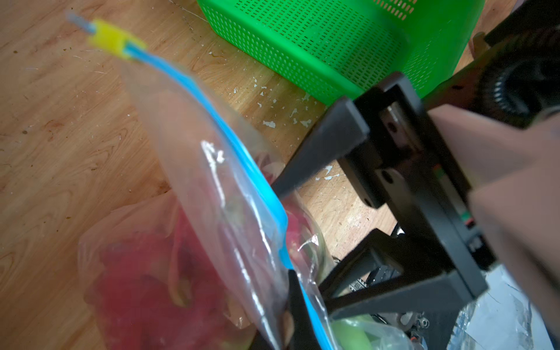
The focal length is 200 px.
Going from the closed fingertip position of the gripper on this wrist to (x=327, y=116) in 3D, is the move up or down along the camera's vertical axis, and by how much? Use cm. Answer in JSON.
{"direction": "up", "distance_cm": 7.4}

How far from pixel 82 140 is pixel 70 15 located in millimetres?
206

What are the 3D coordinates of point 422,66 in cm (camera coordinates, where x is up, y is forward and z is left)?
(13.2, 27.0, -19.2)

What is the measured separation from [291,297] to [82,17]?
48.5cm

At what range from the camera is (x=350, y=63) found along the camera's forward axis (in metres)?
0.32

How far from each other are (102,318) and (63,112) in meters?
0.26

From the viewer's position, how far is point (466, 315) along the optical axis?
10.19 inches

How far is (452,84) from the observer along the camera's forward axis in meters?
0.10

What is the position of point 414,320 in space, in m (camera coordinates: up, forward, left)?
(-0.172, 0.238, -0.159)

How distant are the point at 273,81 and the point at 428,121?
0.26 m

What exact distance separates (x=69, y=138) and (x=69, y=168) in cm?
4.0

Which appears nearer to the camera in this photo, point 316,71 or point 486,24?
point 316,71

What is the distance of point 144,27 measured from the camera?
1.037 feet

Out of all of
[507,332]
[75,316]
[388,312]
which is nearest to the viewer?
[388,312]

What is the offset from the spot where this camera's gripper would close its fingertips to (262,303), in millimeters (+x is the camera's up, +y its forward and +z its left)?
(1, -18, 8)

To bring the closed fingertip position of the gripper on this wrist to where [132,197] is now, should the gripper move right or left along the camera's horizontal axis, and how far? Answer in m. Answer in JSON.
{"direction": "left", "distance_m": 0.202}

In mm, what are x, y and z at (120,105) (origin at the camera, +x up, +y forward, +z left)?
(87, 286, 238)

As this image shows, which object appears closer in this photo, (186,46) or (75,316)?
(75,316)

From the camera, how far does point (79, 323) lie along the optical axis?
22.8 centimetres

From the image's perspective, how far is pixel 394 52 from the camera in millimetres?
336

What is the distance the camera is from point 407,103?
0.288ft

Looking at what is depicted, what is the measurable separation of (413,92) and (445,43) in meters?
0.26

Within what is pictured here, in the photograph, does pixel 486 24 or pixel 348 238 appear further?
pixel 486 24

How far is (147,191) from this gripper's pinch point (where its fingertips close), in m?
0.25

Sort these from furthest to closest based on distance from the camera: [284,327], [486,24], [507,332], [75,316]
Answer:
[486,24]
[507,332]
[75,316]
[284,327]

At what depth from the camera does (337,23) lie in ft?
1.12

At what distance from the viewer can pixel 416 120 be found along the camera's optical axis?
0.09m
